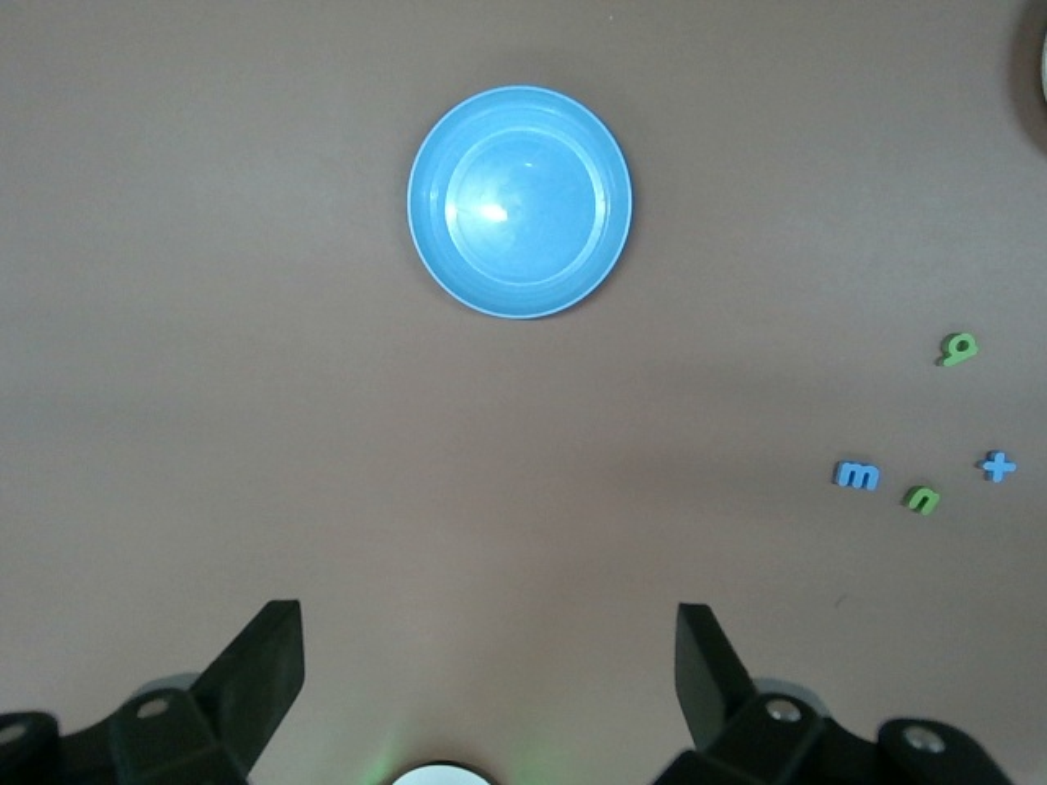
How wide does the blue plate at (517, 188) measure?

around 20 centimetres

what depth is the small green letter at (921, 499) at

around 62 centimetres

